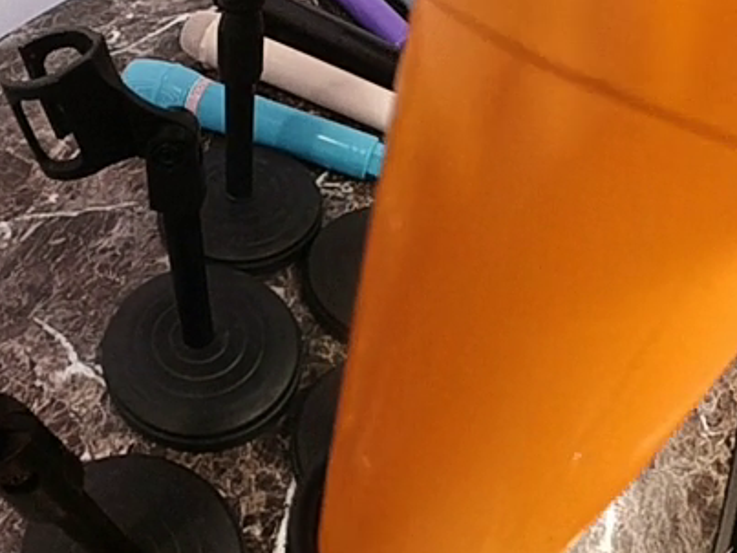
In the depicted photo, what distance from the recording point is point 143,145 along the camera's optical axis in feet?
0.70

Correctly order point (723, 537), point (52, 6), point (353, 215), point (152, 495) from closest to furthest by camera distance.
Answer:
1. point (152, 495)
2. point (723, 537)
3. point (353, 215)
4. point (52, 6)

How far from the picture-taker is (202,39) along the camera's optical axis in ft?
1.56

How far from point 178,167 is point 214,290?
0.14 meters

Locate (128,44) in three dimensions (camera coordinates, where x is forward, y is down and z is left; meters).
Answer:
(0.520, -0.211, 0.220)

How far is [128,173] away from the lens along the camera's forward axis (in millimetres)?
422

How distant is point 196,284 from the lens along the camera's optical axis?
281 millimetres

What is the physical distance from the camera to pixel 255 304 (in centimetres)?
34.5

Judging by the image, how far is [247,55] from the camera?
0.31 m

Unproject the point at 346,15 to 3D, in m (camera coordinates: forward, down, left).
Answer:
(0.589, -0.259, 0.024)

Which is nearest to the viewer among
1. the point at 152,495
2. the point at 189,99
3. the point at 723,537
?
the point at 152,495

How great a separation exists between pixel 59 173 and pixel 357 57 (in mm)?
348

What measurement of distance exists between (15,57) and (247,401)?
41.7 centimetres

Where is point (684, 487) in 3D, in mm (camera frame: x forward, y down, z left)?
(323, 124, -186)

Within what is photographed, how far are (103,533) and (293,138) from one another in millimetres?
297

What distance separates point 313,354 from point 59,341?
149mm

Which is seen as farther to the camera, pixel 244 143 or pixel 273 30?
pixel 273 30

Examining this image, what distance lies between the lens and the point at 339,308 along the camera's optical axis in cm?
35.5

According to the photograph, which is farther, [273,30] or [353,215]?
[273,30]

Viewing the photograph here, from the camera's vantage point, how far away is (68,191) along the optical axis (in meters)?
0.40

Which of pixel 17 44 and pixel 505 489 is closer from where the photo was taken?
pixel 505 489

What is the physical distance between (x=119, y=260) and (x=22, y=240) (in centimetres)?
7.3

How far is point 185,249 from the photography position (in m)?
0.26
